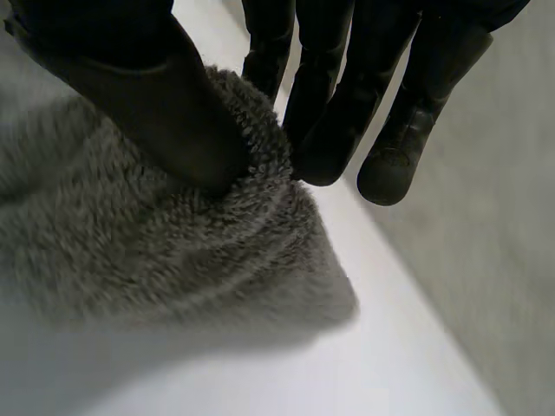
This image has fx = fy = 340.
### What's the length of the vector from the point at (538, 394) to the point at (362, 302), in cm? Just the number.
34.8

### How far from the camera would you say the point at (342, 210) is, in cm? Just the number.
57.1

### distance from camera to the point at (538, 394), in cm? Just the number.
52.2

